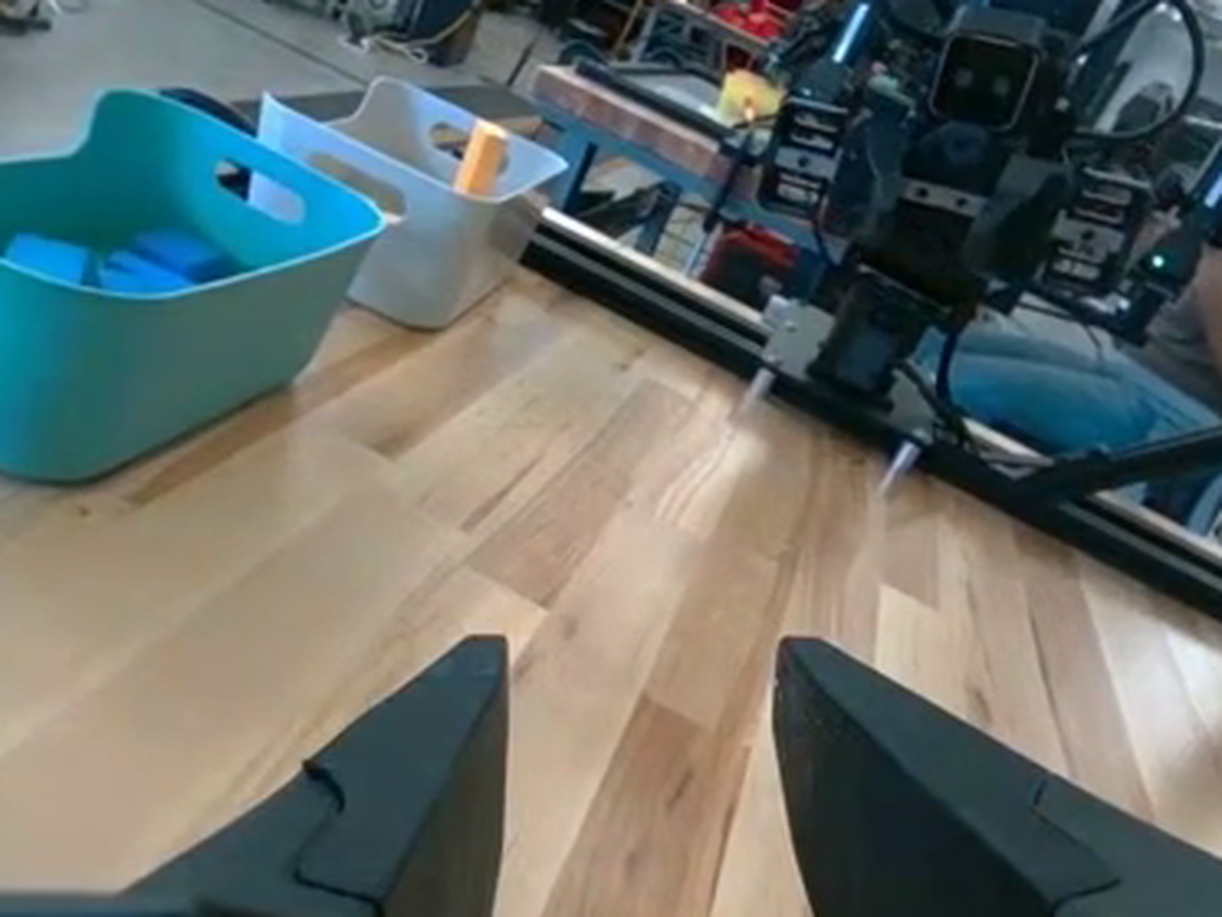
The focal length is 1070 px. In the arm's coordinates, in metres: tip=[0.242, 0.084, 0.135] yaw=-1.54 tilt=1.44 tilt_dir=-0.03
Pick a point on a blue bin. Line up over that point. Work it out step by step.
Blue bin: at (54, 376)
Where the gripper would land: below the image
Offset right in the image ≈ -0.132 m
Offset up in the image ≈ 0.204 m
Image right, in the arm's axes = (cos(yaw), sin(yaw)) = (cos(-1.54), sin(-1.54)) = (0.031, -1.000)
Image up, in the arm's axes = (-sin(yaw), cos(yaw)) = (1.000, 0.031)
Move = offset right × image right + offset up × image up = -0.132 × (0.031, -1.000) + 0.204 × (1.000, 0.031) = (0.200, 0.138) m
Goal = tip + move = (0.242, 0.084) + (0.200, 0.138) = (0.442, 0.222) m
Distance to move = √(0.200² + 0.138²) = 0.243 m
Already lined up (within 0.02 m)? 0.243 ≥ 0.02, so no
